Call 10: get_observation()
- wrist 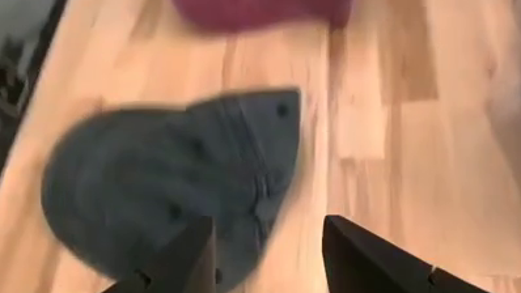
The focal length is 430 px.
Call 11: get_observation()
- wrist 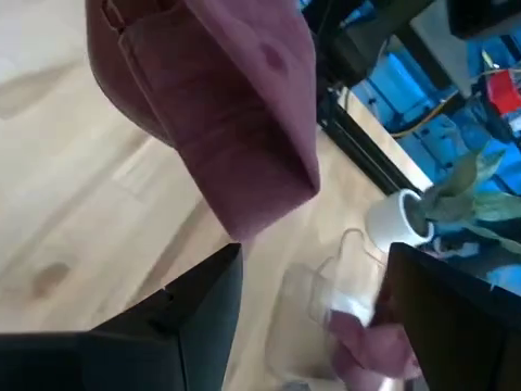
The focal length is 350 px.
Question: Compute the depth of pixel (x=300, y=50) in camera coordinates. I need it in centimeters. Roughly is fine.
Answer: 11

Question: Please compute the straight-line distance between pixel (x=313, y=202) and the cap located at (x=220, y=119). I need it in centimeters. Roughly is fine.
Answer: 45

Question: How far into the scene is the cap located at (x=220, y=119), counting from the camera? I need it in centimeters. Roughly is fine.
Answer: 10

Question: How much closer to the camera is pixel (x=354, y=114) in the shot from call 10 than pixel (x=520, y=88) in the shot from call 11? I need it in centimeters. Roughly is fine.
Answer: 159

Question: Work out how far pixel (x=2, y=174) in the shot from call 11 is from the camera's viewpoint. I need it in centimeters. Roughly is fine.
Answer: 31

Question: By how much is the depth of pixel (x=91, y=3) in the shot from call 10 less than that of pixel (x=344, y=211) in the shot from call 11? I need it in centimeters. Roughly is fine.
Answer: 8

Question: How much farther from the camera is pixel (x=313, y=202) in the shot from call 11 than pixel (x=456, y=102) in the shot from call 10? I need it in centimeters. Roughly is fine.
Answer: 20

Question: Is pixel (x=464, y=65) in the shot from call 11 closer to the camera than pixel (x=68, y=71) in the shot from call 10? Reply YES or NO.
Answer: NO.

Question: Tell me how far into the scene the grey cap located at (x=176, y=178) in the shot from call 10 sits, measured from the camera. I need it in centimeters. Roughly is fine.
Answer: 31

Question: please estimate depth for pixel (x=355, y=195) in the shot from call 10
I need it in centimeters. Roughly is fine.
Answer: 32

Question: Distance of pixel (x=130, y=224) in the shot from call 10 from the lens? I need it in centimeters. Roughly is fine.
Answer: 32

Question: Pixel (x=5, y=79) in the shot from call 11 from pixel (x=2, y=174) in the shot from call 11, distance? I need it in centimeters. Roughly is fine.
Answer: 10

